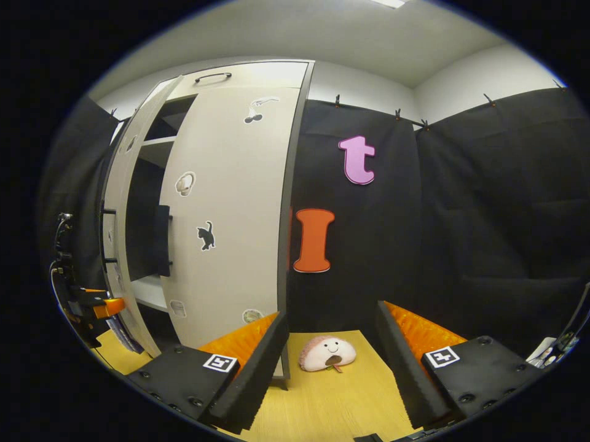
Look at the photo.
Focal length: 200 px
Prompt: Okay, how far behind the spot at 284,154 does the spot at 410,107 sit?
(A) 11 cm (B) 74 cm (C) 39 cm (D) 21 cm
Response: B

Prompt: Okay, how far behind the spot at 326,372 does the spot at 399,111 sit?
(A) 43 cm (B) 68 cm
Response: A

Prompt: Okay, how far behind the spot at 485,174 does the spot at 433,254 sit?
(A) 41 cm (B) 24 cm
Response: B

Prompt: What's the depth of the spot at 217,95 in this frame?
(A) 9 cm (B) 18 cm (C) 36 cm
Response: C

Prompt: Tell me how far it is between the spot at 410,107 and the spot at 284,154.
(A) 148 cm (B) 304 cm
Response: A

